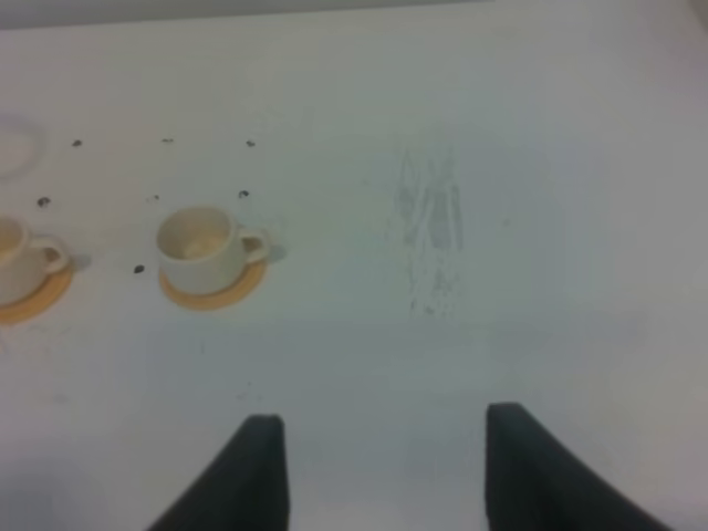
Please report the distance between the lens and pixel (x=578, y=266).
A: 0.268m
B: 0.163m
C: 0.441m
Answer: C
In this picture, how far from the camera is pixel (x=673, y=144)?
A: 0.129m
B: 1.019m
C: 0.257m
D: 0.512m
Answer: D
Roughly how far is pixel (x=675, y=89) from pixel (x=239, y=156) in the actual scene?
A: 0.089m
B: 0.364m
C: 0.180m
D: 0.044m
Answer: B
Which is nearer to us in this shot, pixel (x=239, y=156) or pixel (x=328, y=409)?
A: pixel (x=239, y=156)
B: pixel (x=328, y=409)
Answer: B
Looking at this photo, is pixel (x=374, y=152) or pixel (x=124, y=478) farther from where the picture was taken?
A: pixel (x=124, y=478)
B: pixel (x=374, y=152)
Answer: B
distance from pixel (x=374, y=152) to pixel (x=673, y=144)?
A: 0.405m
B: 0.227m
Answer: B
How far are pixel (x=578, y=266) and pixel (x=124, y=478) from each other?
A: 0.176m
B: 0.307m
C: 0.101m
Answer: B
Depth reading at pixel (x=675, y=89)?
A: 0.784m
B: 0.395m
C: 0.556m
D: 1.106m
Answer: C
